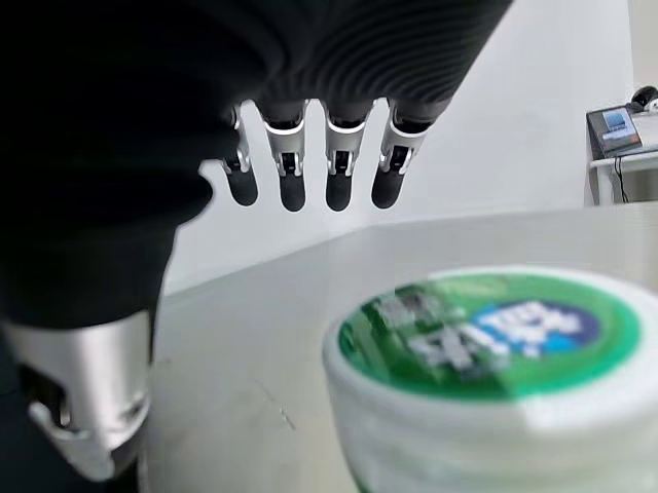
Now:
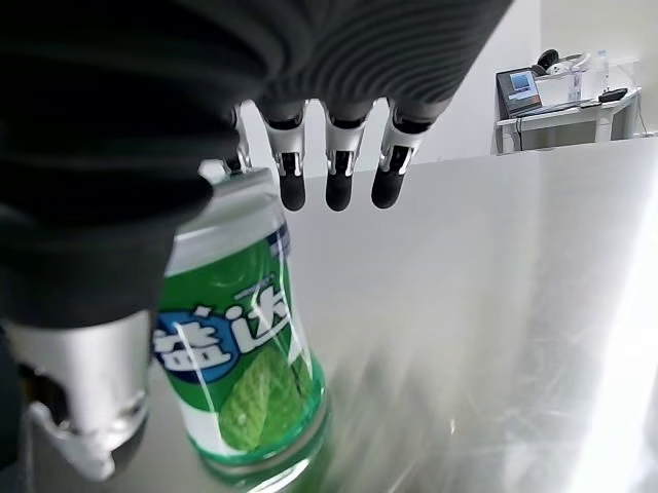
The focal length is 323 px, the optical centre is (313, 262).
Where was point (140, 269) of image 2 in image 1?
on the gripper
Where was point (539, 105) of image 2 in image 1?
[639, 144]
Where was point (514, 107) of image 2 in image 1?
[610, 147]
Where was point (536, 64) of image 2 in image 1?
[631, 101]
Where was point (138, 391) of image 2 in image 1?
on the gripper
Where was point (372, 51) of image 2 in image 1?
on the gripper
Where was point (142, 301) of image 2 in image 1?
on the gripper
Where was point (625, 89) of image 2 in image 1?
out of view
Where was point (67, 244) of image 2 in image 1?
on the gripper
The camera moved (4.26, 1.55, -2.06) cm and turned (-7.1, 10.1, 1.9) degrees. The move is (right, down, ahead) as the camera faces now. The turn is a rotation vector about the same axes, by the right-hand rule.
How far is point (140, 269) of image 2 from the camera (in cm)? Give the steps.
In image 1: it moves with the camera, so can't triangulate
Depth by eye ≈ 5.0 cm
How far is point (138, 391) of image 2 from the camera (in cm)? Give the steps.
In image 1: it moves with the camera, so can't triangulate
Depth by eye ≈ 6.0 cm
